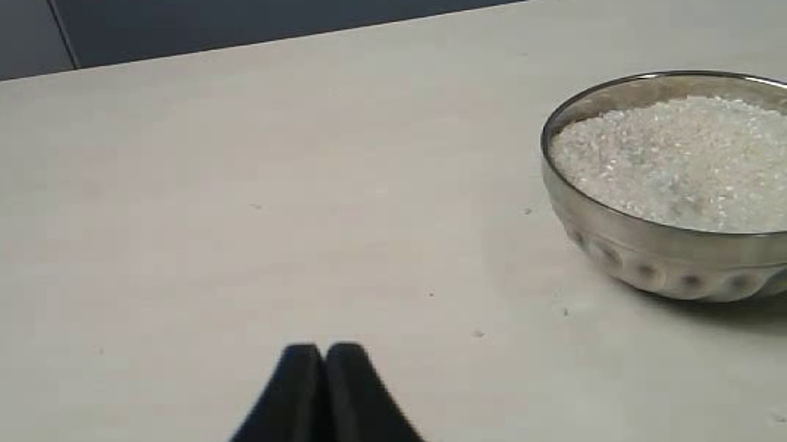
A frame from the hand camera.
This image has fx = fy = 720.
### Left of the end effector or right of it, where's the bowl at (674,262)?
right

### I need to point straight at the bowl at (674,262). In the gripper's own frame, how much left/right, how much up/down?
5.7 inches right, then 2.1 inches down

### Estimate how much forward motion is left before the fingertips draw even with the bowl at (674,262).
about 6.6 inches

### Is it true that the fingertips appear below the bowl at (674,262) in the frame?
yes

